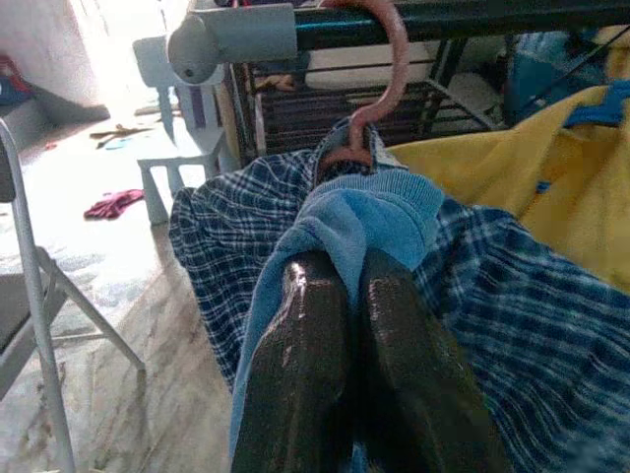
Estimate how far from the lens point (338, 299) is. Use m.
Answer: 0.069
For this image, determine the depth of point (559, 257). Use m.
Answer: 0.201
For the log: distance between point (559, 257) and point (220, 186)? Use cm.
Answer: 20.4
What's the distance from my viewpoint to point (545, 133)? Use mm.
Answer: 265
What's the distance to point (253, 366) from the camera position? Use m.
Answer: 0.063
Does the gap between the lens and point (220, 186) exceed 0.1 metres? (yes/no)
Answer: yes
